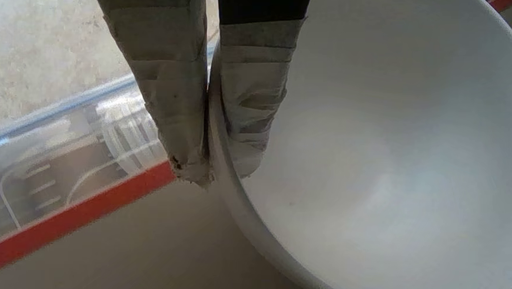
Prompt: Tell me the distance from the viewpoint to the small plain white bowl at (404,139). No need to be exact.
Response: 0.18 m

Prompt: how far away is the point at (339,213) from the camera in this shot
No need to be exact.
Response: 0.16 m

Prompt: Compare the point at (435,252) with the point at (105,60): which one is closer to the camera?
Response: the point at (435,252)

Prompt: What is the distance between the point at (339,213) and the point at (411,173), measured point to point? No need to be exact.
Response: 0.04 m

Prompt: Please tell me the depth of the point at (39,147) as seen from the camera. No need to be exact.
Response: 0.31 m

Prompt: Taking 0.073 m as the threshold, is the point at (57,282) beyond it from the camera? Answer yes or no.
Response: yes

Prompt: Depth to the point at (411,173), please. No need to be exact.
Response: 0.17 m

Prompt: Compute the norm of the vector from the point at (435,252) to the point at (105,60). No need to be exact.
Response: 0.61 m

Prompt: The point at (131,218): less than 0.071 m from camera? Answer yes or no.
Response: no

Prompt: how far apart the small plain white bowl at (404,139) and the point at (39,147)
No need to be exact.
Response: 0.29 m

